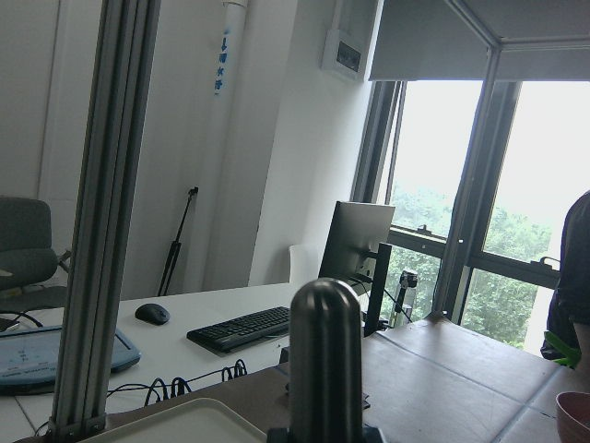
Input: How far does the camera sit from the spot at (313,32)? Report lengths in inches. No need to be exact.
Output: 101in.
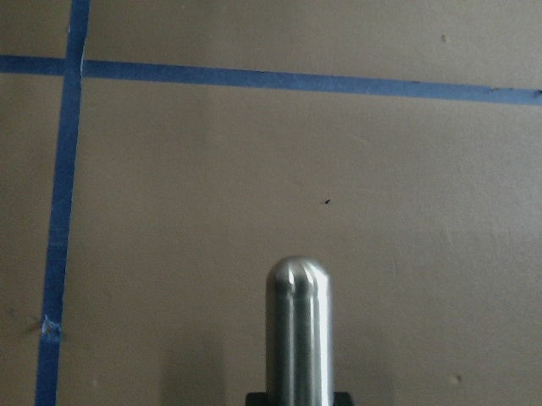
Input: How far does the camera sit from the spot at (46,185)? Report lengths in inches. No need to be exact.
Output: 8in.
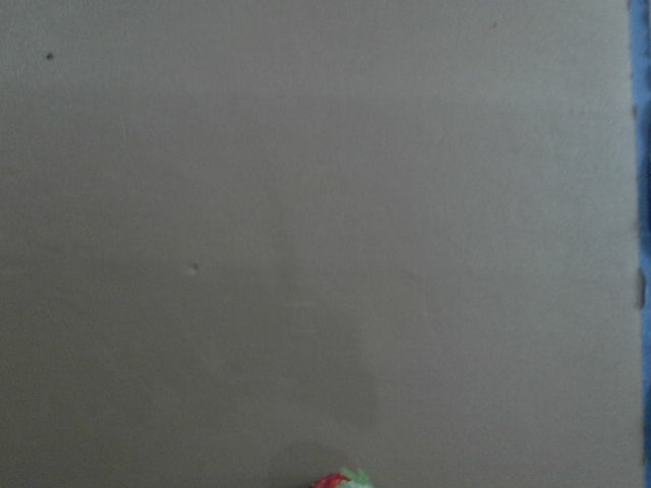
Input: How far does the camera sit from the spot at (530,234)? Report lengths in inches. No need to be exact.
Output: 8in.
